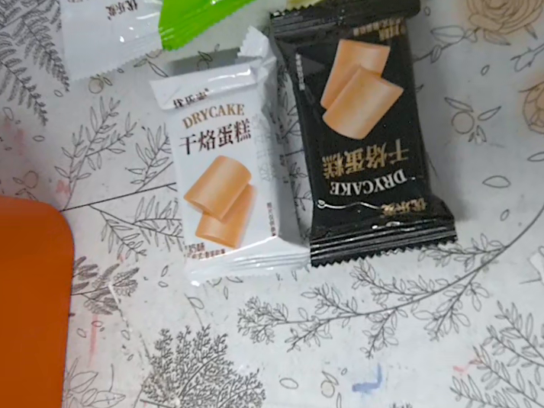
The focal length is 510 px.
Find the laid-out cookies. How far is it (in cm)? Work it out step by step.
Location: (233, 153)
Edges: (212, 69), (248, 270)
Size in pixels = sqrt((248 - 212)^2 + (270 - 69)^2) = 204 px
Physical size: about 7.4 cm
Depth = focal length * physical size / size in pixels = 510 * 7.4 / 204 = 18.5 cm
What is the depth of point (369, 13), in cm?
18.0
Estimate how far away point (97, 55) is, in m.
0.224
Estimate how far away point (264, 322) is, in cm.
21.0
